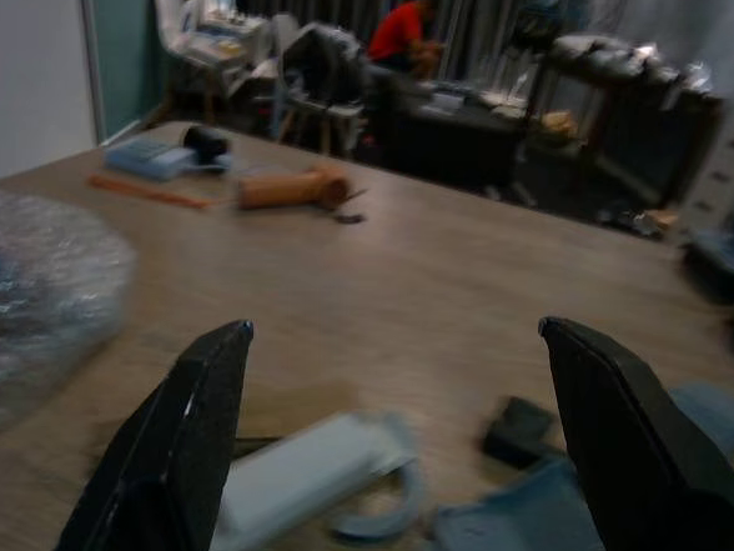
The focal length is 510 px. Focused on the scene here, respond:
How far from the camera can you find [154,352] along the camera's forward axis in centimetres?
32.6

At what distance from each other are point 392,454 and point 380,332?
0.119m

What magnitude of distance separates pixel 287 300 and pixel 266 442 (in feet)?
0.476

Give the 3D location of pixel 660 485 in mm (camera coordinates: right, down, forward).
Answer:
(39, 28, 70)

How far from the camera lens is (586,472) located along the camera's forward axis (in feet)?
0.294

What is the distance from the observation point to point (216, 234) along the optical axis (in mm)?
480

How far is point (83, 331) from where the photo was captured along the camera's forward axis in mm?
302

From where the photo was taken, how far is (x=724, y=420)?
33.6 centimetres

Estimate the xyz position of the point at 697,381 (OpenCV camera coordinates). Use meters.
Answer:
(0.259, 0.083, 0.408)

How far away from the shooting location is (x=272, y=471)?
0.762 ft

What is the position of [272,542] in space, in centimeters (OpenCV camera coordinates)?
(-4.3, 12.0, 23.2)

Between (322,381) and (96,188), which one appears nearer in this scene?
(322,381)

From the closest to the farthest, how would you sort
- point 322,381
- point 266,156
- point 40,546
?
point 40,546 → point 322,381 → point 266,156

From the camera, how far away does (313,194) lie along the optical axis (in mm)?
563

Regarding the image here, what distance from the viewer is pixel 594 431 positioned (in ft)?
0.286

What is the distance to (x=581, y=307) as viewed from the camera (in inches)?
18.77

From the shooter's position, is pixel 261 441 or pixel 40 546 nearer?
pixel 40 546

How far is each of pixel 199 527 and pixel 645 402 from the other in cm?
6.9

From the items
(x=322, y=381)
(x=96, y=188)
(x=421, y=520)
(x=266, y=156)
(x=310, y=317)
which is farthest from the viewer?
(x=266, y=156)

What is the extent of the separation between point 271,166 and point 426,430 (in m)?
0.444

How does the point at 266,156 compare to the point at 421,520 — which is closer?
the point at 421,520

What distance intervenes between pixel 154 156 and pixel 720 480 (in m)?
0.598

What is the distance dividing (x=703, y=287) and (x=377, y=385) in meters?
0.427
